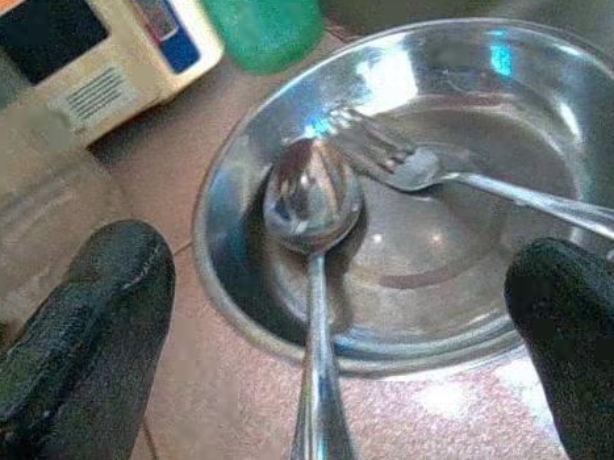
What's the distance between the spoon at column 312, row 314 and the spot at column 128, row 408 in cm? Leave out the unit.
9.3
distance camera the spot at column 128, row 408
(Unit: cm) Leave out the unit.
7.7
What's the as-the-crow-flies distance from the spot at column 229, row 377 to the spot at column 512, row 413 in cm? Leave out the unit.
10.0
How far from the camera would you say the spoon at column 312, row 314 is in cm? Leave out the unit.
16.6
